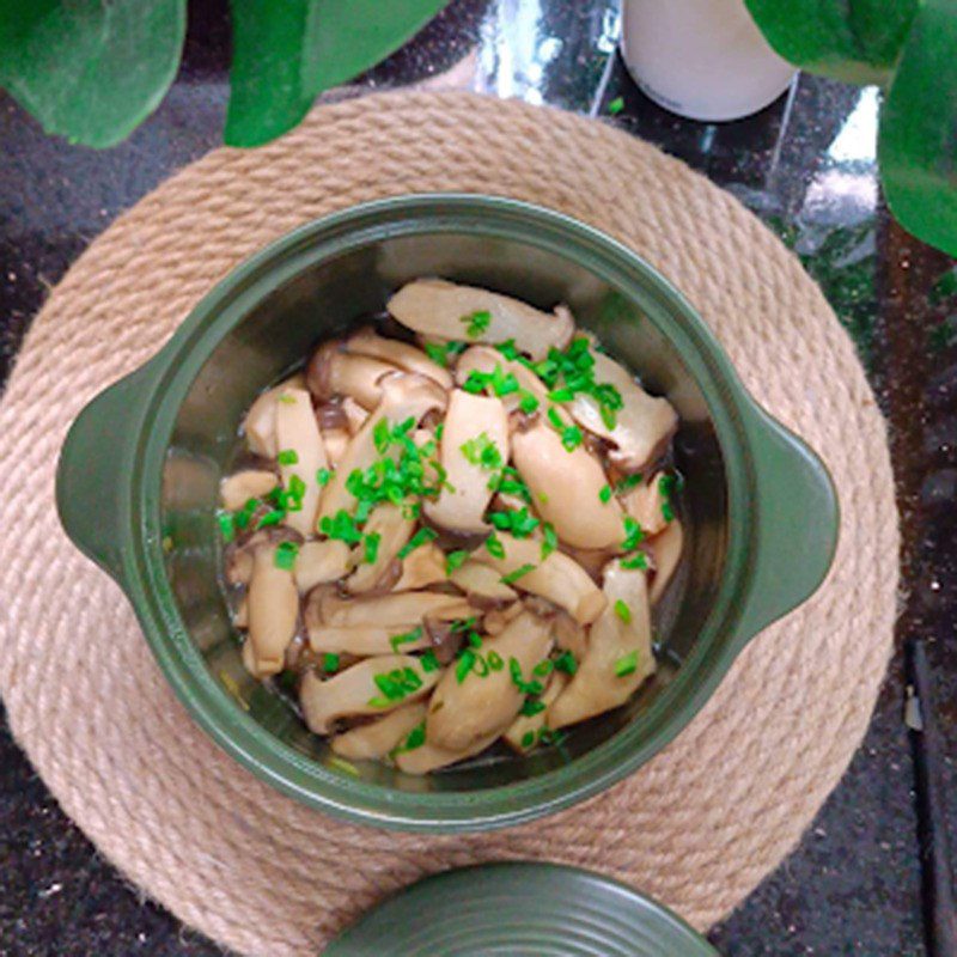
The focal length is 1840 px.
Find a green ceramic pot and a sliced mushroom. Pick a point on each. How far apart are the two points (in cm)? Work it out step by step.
Green ceramic pot: at (349, 279), depth ≈ 63.1 cm
Sliced mushroom: at (468, 300), depth ≈ 63.3 cm
Offset in the image plane ≈ 4.1 cm
Depth offset = 63.3 − 63.1 = 0.2 cm
Distance = √(offset in the image plane² + depth offset²) = √(4.1² + 0.2²) = 4.1 cm
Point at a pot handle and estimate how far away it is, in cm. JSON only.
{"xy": [787, 524], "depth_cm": 58.1}
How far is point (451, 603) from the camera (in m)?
0.613
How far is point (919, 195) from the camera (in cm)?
49.6
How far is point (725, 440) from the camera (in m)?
0.587
